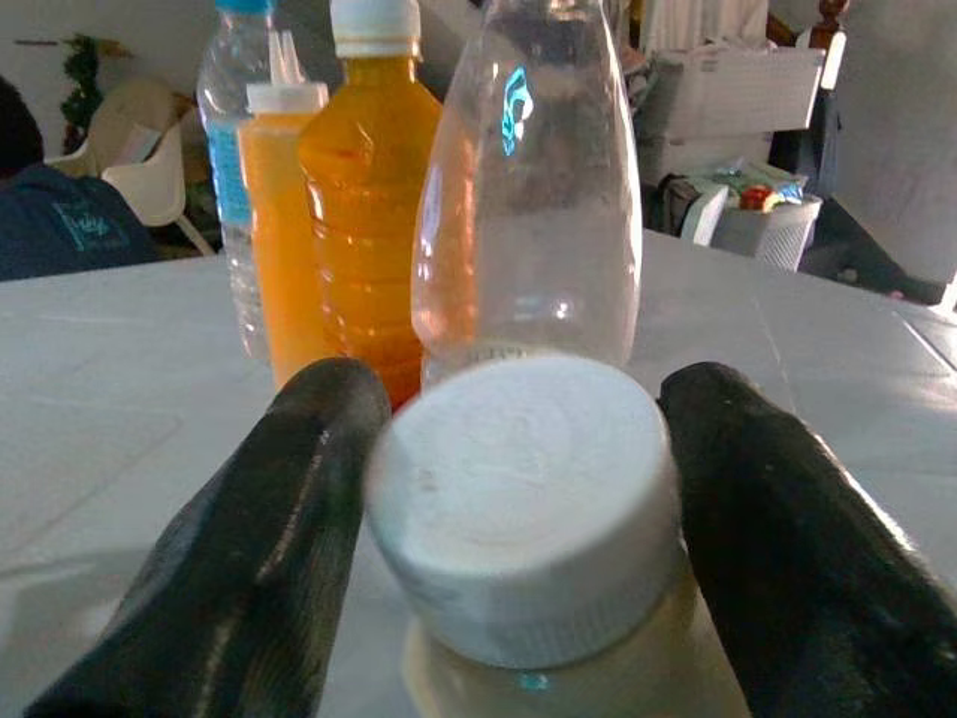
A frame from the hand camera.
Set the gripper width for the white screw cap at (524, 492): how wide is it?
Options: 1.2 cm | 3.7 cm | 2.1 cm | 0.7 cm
3.7 cm
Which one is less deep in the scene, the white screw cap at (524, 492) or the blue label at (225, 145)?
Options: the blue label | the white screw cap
the white screw cap
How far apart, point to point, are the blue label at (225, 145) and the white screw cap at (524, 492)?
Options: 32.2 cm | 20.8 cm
32.2 cm
